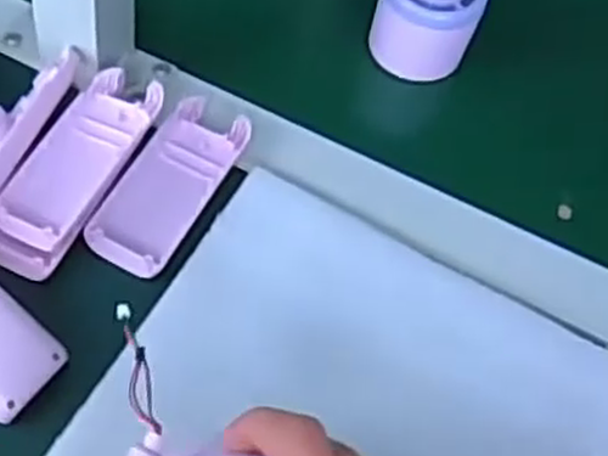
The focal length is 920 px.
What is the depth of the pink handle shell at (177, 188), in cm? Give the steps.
Edges: (242, 115), (132, 274)
True size ≈ 9.9 cm
Size in pixels = √((242 - 132)² + (274 - 115)²) = 193 px
Depth = focal length × true size / size in pixels = 920 × 9.9 / 193 = 47.2 cm
